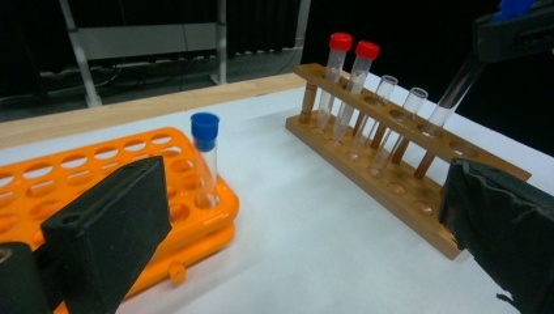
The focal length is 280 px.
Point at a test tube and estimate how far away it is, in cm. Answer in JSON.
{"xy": [204, 121], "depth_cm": 16.4}
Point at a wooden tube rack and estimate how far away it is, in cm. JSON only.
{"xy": [404, 190], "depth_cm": 28.9}
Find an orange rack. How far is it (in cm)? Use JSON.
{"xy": [43, 181], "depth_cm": 19.9}
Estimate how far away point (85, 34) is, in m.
1.344
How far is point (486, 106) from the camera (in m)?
0.855
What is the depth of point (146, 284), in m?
0.185
